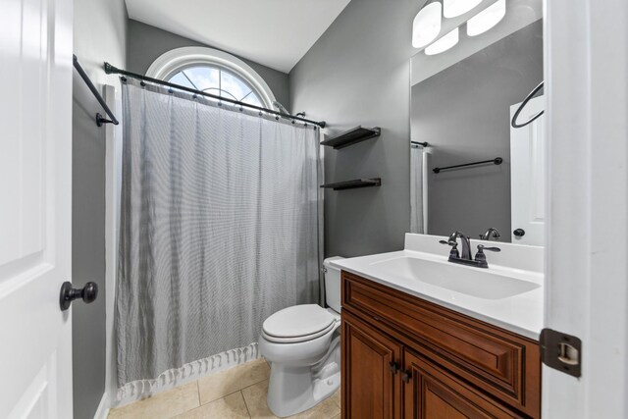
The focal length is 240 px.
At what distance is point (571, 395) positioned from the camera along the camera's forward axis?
1.02ft

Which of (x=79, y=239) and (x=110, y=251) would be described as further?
(x=110, y=251)

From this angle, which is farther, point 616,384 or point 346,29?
point 346,29

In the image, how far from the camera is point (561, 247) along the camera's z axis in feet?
1.04

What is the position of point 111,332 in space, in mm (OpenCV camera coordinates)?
(-1154, 699, 1353)

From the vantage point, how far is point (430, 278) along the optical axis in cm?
113

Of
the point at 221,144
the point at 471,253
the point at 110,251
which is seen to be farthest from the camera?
the point at 221,144

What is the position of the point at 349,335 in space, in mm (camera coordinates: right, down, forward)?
(161, 564, 1066)

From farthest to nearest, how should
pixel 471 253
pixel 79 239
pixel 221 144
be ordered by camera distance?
1. pixel 221 144
2. pixel 471 253
3. pixel 79 239

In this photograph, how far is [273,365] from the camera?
4.47 ft

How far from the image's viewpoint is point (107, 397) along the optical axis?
1.33 m

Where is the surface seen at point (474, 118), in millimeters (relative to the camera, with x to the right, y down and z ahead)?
(766, -436, 1134)

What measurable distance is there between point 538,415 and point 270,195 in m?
1.67

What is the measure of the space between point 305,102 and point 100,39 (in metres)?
1.58

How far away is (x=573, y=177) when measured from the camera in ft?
1.01

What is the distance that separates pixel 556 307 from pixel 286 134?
187 cm

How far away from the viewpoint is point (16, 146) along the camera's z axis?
38 cm

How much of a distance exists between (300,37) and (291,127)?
0.90 metres

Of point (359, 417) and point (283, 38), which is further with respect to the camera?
point (283, 38)

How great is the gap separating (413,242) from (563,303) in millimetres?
1071

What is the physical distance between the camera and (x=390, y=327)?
87 cm

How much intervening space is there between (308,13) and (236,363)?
2744mm

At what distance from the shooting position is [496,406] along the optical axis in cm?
58
